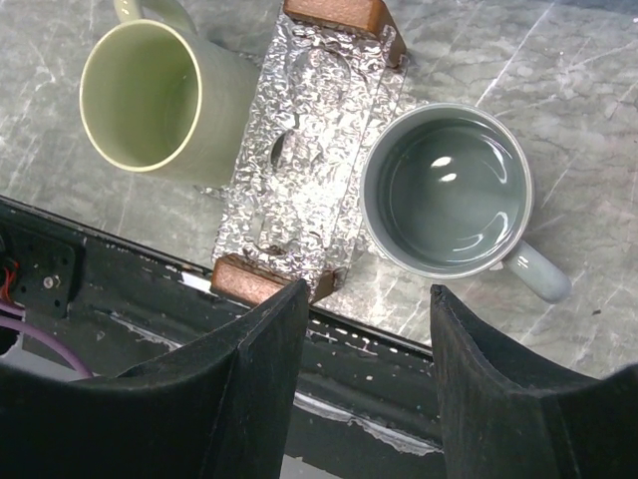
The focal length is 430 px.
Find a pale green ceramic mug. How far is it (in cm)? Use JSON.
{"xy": [167, 85], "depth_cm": 32.8}
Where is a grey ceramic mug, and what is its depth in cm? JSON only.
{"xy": [447, 182], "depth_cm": 29.8}
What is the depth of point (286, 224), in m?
0.268
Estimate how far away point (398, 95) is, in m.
0.305
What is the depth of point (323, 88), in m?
0.258
